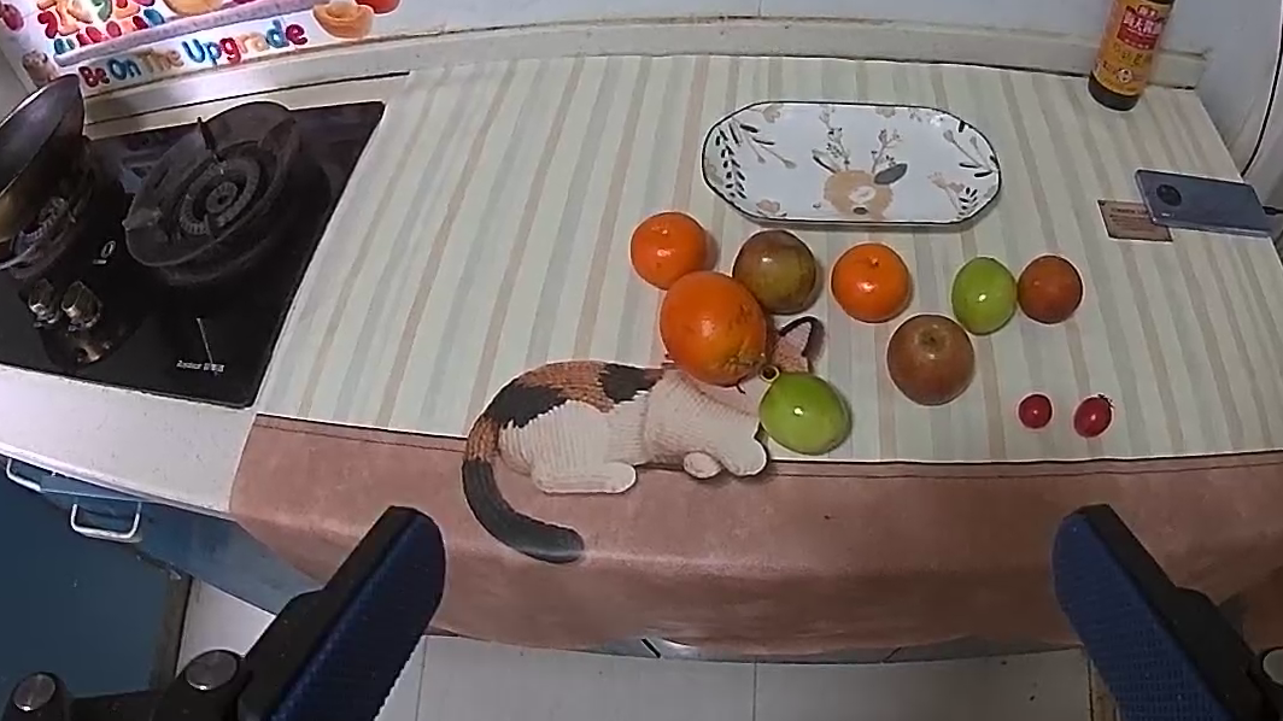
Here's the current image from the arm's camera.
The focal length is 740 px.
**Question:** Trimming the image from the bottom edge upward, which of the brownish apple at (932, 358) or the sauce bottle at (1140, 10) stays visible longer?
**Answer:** the sauce bottle

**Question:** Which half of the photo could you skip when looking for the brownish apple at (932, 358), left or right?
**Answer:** left

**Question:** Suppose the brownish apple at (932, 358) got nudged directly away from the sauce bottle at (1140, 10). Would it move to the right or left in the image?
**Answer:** left

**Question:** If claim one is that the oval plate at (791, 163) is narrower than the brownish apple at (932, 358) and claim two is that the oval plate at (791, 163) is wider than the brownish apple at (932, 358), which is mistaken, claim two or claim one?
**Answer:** claim one

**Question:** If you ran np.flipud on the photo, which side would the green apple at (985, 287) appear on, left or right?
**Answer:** right

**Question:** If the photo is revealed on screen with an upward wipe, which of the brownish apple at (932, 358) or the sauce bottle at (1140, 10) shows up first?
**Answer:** the brownish apple

